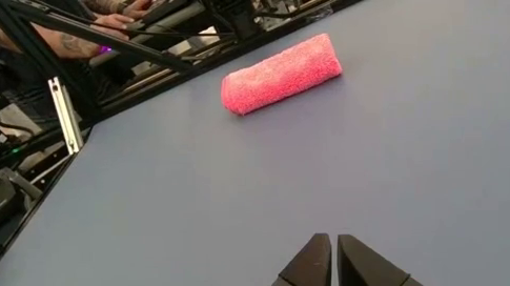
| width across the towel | 5.7 centimetres. |
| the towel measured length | 16.8 centimetres. |
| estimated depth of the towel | 45.4 centimetres. |
